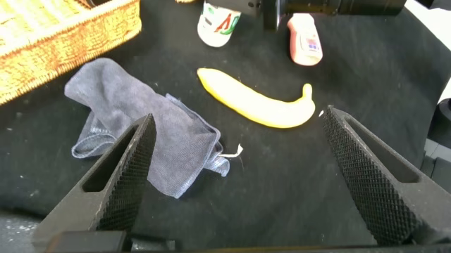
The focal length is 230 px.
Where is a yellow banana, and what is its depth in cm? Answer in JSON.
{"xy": [254, 98], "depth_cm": 30.4}
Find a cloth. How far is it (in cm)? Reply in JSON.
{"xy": [173, 136], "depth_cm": 23.3}
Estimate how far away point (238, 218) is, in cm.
26.8
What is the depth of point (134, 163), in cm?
9.3
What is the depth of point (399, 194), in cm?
7.1
